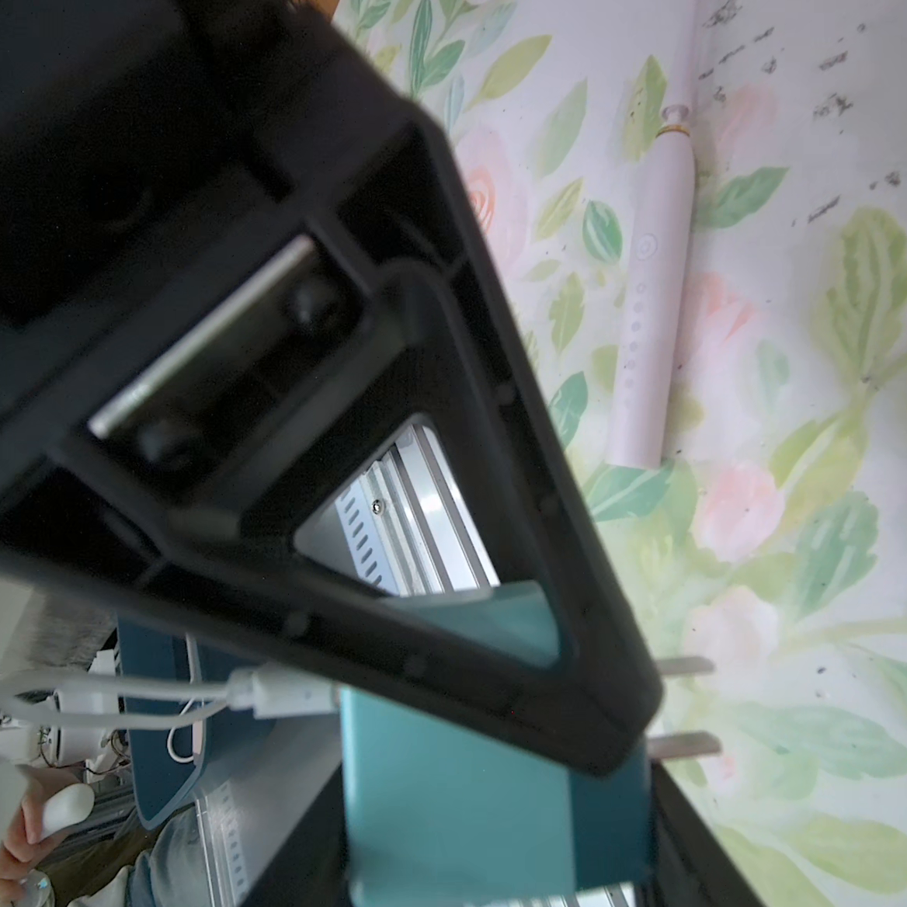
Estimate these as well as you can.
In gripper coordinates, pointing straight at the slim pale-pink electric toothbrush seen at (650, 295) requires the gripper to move up.
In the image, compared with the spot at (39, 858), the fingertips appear higher.
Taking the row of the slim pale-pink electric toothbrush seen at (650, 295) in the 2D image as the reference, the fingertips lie below it.
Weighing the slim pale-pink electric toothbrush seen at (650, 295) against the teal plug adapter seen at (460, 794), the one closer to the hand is the teal plug adapter.
